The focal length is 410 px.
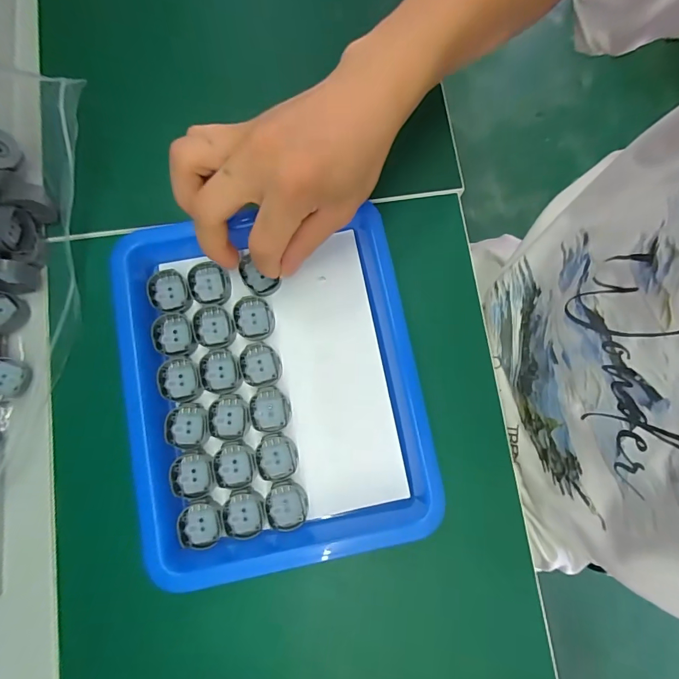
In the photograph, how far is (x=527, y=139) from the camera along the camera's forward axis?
43.98 inches

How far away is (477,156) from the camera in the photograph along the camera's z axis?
112.5cm

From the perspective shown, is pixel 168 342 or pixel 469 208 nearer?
pixel 168 342

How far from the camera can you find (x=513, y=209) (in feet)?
3.568

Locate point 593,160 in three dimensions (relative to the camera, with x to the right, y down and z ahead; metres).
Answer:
(0.717, -0.504, 1.142)

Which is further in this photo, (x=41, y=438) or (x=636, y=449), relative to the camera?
(x=41, y=438)

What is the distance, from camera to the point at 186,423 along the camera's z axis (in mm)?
255

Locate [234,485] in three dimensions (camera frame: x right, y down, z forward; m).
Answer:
(-0.065, 0.090, 0.249)

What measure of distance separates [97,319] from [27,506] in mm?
125

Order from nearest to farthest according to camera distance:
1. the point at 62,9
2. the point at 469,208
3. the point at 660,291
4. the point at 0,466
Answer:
1. the point at 660,291
2. the point at 0,466
3. the point at 62,9
4. the point at 469,208

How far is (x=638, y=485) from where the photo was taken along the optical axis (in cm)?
23.3

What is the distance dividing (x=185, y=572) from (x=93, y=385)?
13.8 cm

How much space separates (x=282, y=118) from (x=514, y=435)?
281 mm

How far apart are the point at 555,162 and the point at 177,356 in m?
1.257

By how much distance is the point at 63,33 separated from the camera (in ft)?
1.679

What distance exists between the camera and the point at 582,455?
10.57 inches

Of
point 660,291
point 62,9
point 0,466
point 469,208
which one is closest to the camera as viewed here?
point 660,291

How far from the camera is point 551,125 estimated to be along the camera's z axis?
110.0 cm

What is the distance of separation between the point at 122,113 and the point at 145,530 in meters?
0.634

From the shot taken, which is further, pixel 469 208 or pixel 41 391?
pixel 469 208

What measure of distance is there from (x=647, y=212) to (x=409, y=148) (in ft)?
0.501

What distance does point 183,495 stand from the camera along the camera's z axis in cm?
24.7

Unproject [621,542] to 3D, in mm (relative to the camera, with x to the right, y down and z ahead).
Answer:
(168, 121, 241)
